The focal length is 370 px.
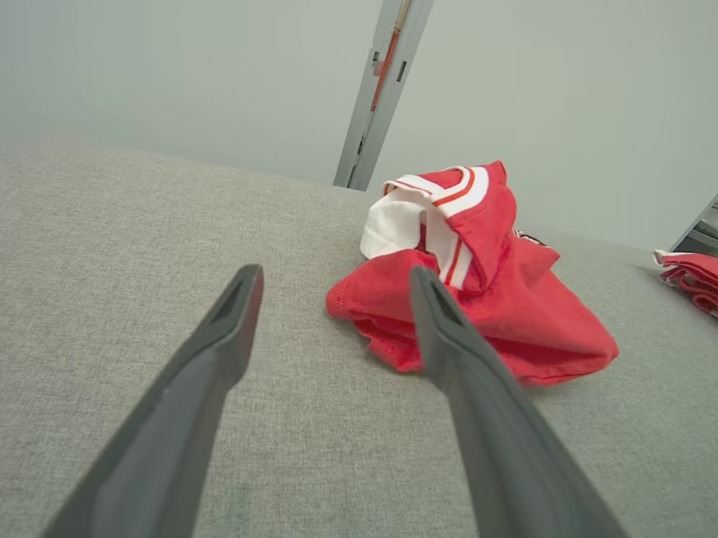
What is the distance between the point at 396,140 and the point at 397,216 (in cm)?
53.3

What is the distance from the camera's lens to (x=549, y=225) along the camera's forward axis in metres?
0.95

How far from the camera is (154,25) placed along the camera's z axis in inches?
20.49

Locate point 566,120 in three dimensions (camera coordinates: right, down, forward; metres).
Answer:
(0.432, -0.311, 0.774)

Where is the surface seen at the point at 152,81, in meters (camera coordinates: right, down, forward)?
(-0.347, -0.319, 0.567)

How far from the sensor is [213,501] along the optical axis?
0.15 meters

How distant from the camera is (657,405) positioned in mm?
286

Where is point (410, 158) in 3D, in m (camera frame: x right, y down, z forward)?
(0.107, -0.232, 0.757)

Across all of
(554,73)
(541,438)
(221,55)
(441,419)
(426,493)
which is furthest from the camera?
(554,73)

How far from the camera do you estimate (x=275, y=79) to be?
0.61 meters

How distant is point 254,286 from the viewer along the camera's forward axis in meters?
0.09

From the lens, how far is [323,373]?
0.701 ft

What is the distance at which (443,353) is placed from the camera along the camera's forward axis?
81mm

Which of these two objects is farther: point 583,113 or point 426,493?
point 583,113

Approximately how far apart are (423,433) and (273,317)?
112 millimetres

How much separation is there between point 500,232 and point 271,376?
0.523 ft

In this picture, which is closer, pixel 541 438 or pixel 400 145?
pixel 541 438

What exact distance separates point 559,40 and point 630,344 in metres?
0.60

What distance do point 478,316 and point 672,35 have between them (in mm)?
878

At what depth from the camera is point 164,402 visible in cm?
6.2

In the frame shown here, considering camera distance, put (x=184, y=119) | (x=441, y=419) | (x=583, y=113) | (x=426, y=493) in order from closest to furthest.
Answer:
(x=426, y=493) → (x=441, y=419) → (x=184, y=119) → (x=583, y=113)

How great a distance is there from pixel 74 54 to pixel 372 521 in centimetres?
74.2

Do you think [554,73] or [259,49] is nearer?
[259,49]
